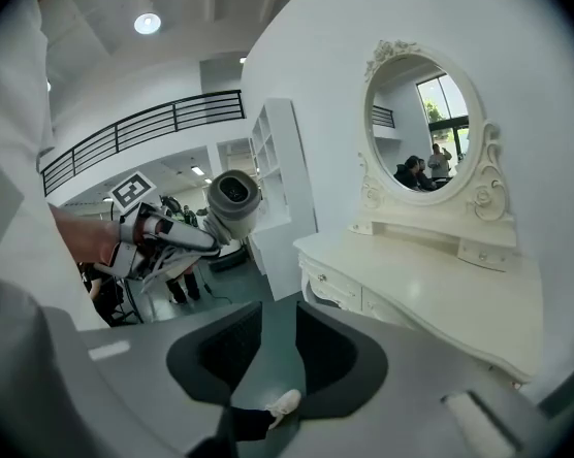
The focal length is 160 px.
Query: In terms of depth, which comes first from the camera: the surface at 261,127 or the dryer at 231,201? Answer in a sentence.
Result: Weighing the surface at 261,127 against the dryer at 231,201 for camera distance, the nearer is the dryer at 231,201.
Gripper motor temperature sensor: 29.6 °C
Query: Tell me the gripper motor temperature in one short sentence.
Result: The gripper motor temperature is 29.6 °C.
Query: What's the length of the vector from the surface at 261,127 to the dryer at 231,201? Answer in a sentence.
Result: The segment joining the surface at 261,127 and the dryer at 231,201 has a length of 5.5 ft.
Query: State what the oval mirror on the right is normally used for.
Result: Looking at your reflection
Query: Next: depth of the surface at 242,124 minus depth of the surface at 421,275. Answer in a sentence.
Result: Depth-wise, the surface at 242,124 exceeds the surface at 421,275 by 9.4 ft.
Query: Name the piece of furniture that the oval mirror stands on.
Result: White dressing table
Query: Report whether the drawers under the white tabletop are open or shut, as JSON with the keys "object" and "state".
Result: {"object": "drawers", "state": "shut"}
